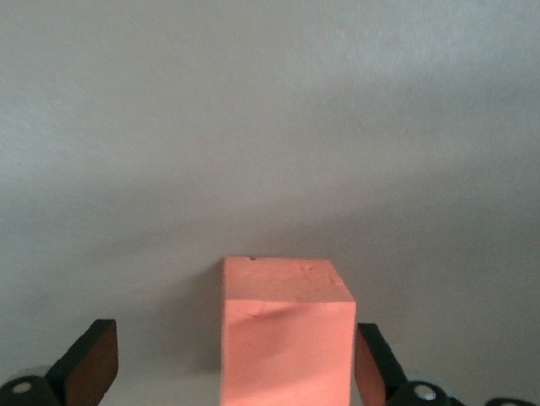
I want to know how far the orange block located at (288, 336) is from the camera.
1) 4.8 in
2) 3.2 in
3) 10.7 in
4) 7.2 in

4

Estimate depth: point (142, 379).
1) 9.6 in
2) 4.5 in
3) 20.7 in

1

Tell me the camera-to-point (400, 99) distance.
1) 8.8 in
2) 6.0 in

1

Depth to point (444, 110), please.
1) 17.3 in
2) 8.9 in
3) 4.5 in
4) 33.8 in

2

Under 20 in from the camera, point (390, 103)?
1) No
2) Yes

2

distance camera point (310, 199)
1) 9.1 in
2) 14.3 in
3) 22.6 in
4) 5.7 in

1

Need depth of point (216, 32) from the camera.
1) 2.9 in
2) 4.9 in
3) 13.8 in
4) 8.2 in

4

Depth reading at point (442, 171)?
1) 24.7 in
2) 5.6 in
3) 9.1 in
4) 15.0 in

3

